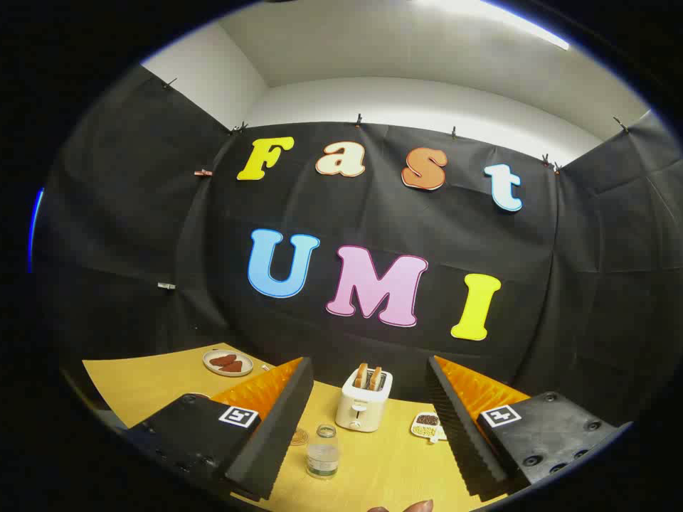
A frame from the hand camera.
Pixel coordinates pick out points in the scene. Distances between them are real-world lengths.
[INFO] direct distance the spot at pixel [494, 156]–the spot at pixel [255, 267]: 1.27m.
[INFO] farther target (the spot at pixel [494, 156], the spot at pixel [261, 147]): The spot at pixel [261, 147].
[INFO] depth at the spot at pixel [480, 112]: 0.94m.
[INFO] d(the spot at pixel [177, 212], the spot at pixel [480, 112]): 1.86m.
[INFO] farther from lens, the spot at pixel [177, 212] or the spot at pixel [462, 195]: The spot at pixel [177, 212].
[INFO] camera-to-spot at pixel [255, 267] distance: 0.99m.
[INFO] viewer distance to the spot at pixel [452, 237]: 0.83m.
